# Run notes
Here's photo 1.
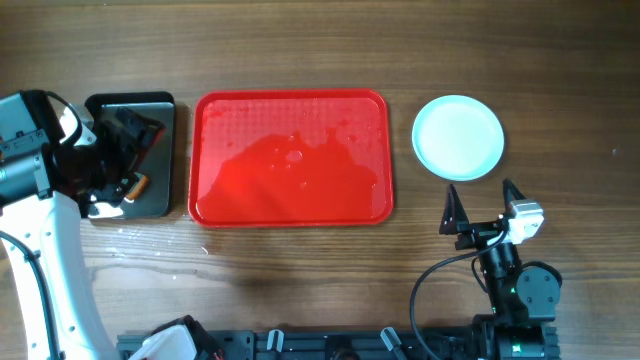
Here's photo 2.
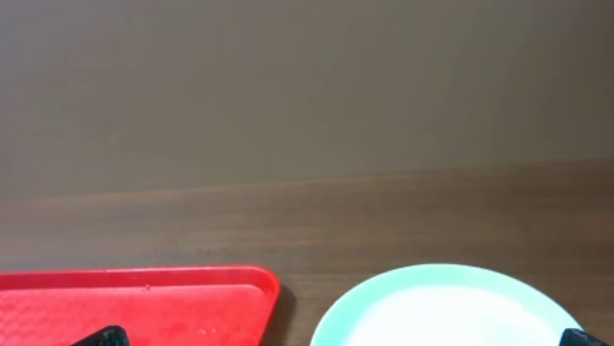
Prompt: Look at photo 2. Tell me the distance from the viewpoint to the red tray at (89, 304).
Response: 17.5 inches

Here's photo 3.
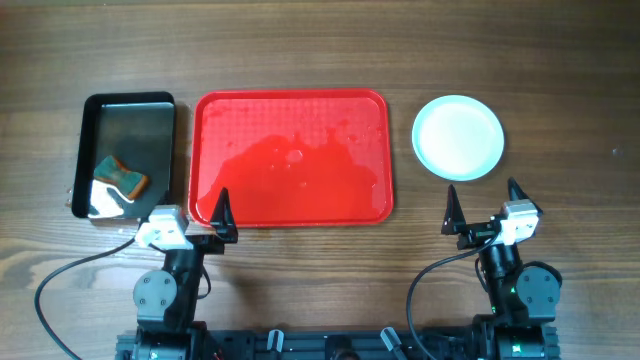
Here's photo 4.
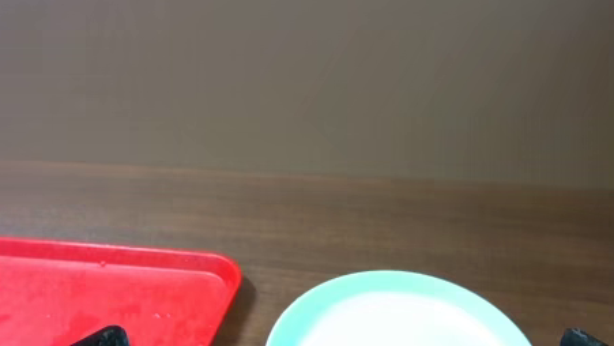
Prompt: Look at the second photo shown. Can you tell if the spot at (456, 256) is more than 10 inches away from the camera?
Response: yep

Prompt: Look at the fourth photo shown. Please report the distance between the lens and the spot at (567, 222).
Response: 19.0 inches

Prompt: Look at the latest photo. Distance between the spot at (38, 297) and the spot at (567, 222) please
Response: 21.3 inches

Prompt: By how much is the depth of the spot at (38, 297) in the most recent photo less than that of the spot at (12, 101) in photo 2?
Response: 11.7 inches

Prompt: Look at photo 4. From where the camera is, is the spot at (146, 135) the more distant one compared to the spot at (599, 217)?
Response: yep

